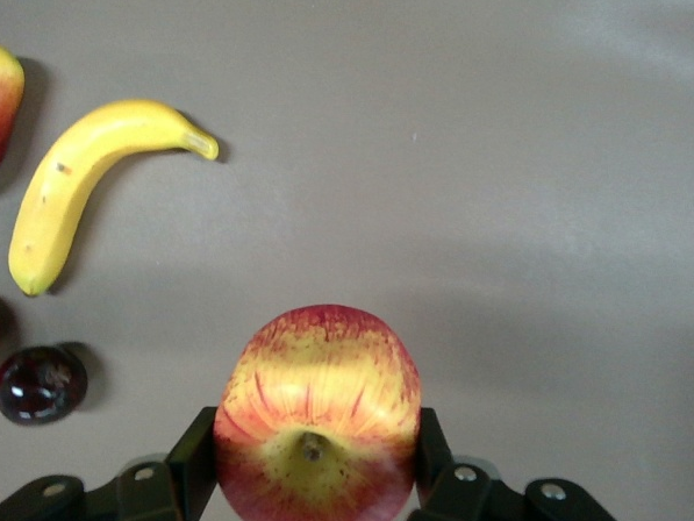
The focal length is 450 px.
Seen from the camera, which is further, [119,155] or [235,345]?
[235,345]

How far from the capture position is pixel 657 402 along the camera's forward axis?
14.76 inches

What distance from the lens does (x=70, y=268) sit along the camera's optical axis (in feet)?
1.21

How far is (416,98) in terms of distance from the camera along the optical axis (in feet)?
1.17

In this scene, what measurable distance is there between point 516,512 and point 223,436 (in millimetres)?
82

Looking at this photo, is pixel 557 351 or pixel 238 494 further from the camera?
pixel 557 351

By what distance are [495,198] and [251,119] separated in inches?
8.06

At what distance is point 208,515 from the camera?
1.255 feet

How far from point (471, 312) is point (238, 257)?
7.69 inches

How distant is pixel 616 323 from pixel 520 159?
0.16 meters

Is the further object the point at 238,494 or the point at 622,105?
the point at 622,105

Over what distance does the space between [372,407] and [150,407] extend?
1.041 feet

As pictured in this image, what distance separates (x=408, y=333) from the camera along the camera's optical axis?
37.1cm

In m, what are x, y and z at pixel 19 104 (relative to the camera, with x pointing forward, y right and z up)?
(0.345, -0.252, 0.120)

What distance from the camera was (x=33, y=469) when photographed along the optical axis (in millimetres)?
379

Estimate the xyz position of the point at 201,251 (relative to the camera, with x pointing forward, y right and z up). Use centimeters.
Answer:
(36.6, -11.8, 0.7)

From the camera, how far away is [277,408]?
12.3 centimetres

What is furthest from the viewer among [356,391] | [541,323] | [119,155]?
[541,323]

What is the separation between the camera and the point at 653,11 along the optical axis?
13.96 inches

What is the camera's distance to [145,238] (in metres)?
0.37

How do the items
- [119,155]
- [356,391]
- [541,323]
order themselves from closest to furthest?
[356,391] → [119,155] → [541,323]

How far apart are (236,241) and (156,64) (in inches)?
5.99

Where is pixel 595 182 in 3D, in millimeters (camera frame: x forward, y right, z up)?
(362, 200, 63)
